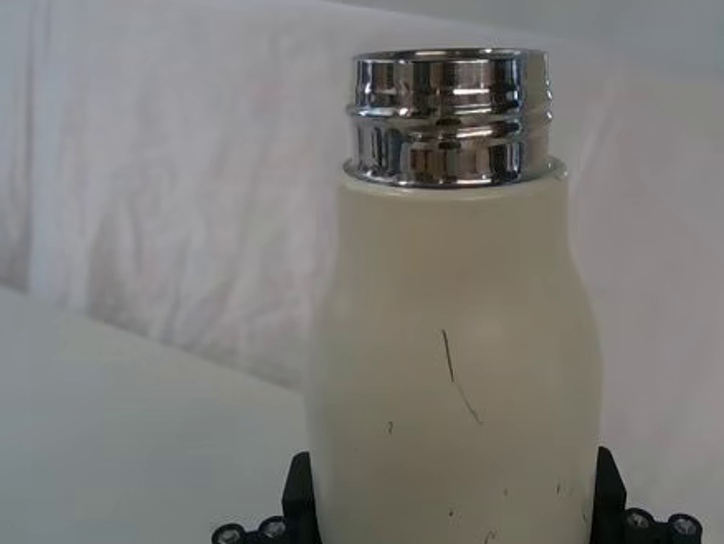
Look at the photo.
the depth at the spot at pixel [28, 47]?
A) 33.0 centimeters
B) 66.3 centimeters
B
Can you tell how far the bottle at [453, 399] is from the camera?
A) 12.5 centimeters
B) 54.7 centimeters
C) 114.3 centimeters
D) 26.1 centimeters
A
Give an estimate of the distance between the spot at pixel [53, 96] and the bottle at [453, 399].
A) 65.4 centimeters
B) 95.8 centimeters
C) 205.3 centimeters
D) 140.2 centimeters
A
The spot at pixel [513, 318] or the spot at pixel [233, 147], farther from camera?
A) the spot at pixel [513, 318]
B) the spot at pixel [233, 147]
B
What depth does the camera see the spot at pixel [53, 96] at?
A) 128.2 centimeters
B) 66.2 centimeters
B
What's the range from the camera to the spot at pixel [182, 513]?
A) 17.8 centimeters
B) 39.1 centimeters
C) 85.9 centimeters
B
